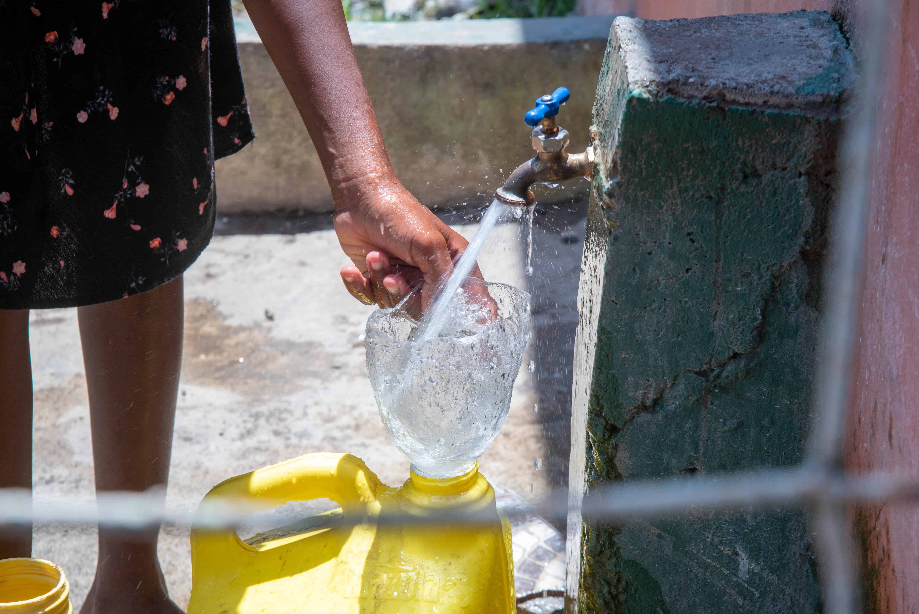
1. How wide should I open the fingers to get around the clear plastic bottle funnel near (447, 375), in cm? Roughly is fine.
I'd estimate 13 cm.
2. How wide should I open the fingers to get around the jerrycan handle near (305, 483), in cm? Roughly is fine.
I'd estimate 4 cm.
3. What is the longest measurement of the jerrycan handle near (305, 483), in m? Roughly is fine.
0.15 m or so.
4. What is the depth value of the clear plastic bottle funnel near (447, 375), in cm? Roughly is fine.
Its depth is about 96 cm.
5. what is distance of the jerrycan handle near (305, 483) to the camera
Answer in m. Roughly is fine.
1.01 m, roughly.
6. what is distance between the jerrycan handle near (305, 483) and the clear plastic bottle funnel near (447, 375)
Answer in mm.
Close to 163 mm.
